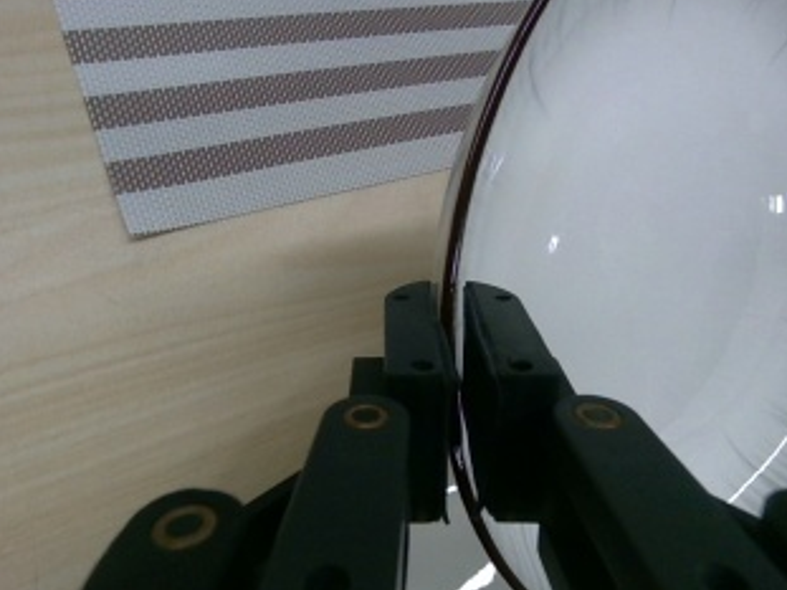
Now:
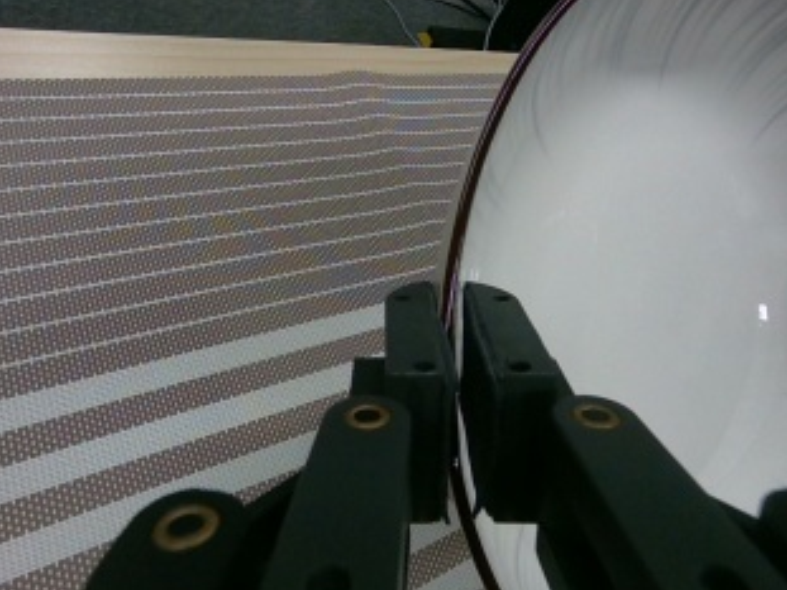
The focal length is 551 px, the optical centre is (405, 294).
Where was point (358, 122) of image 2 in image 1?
out of view
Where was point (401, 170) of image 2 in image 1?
out of view
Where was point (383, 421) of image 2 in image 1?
on the gripper
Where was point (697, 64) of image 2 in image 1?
out of view
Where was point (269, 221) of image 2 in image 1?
out of view
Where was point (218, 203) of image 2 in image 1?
out of view
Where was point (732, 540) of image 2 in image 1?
on the gripper
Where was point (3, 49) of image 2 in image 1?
out of view
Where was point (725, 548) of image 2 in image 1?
on the gripper
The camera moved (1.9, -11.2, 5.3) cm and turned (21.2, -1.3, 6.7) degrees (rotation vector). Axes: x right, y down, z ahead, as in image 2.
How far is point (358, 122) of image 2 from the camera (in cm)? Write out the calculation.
Same point in image 1: out of view, so can't triangulate
Depth by eye ≈ 32.2 cm
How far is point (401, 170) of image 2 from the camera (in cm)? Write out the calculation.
Same point in image 1: out of view, so can't triangulate
Depth by eye ≈ 31.4 cm
